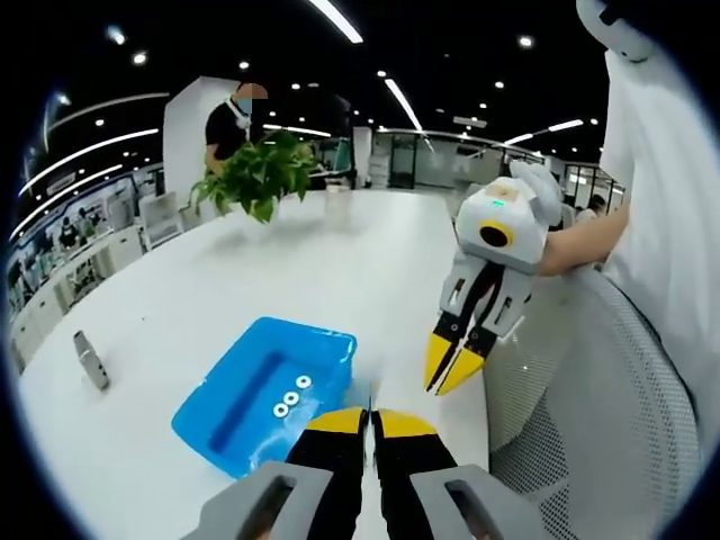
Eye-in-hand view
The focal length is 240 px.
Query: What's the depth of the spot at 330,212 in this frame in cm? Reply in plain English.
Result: Maybe 66.2 centimeters.
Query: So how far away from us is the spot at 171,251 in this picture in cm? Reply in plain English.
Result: Close to 61.7 centimeters.
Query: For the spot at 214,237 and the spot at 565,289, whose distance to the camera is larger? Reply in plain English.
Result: The spot at 214,237 is the more distant one.
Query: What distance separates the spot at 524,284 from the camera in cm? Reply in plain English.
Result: It's roughly 17.0 centimeters from the lens.
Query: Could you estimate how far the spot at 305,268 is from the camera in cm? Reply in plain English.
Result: Its depth is about 48.5 centimeters.
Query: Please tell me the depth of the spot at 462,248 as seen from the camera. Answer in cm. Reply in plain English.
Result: Approximately 19.7 centimeters.
